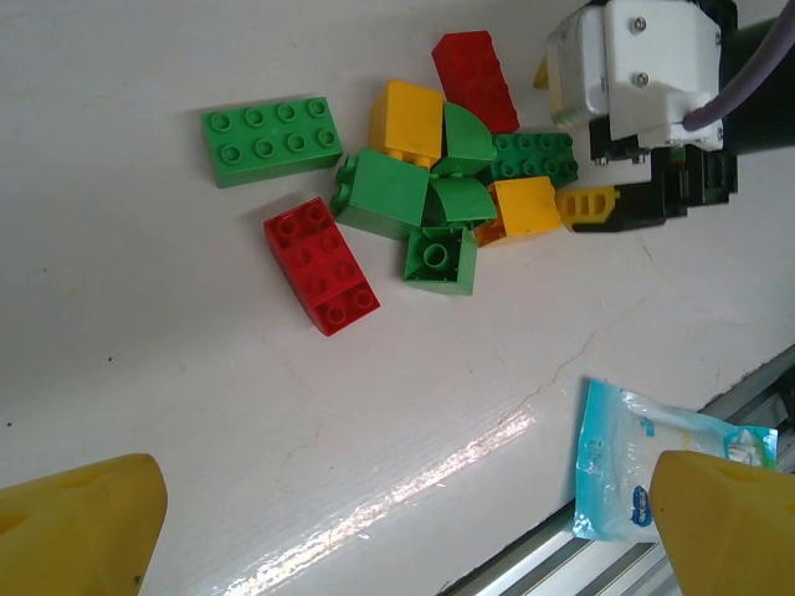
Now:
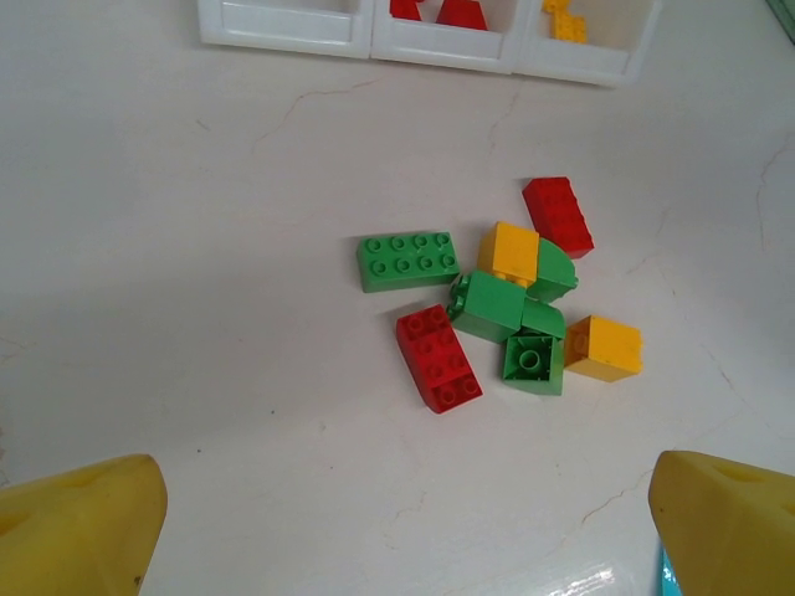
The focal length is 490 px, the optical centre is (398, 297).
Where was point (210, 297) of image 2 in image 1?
out of view
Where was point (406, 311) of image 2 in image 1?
[277, 208]
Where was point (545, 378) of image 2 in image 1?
[453, 278]
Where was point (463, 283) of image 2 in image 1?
[350, 166]
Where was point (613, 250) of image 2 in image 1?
[532, 110]
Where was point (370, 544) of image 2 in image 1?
[259, 492]
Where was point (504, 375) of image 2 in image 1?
[406, 275]
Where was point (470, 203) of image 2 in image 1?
[354, 54]
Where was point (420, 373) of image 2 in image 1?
[300, 288]
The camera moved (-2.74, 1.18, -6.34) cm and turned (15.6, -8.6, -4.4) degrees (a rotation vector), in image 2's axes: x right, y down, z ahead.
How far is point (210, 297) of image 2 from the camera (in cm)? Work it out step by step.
In image 1: out of view, so can't triangulate
Estimated depth ≈ 30.0 cm
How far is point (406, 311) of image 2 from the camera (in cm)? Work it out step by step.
In image 1: (277, 208)
Lens distortion: small
Corrected for the turn = (277, 208) rotated by (-15.6, 8.6, 4.4) degrees = (356, 337)
Disparity in x = 356 − 406 = -50 px
Pixels from centre = 356 − 398 = -42 px
Depth = (focal length × move right − pixels from centre × move ahead) / disparity = (490 × (-2.74) − (-42) × (-6.34)) / (-50) = (-1342.6 − 266.28) / (-50) = -1608.88 / (-50) = 32.2 cm
